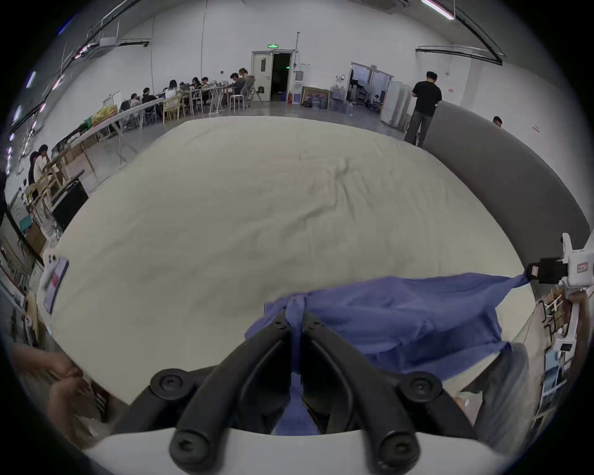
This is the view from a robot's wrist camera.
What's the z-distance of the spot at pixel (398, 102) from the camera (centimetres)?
434.8

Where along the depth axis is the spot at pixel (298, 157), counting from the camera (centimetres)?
56.0

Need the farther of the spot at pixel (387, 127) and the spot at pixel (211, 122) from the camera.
spot at pixel (387, 127)

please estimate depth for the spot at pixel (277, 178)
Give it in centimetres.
45.0

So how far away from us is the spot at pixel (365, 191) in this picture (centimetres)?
46.1

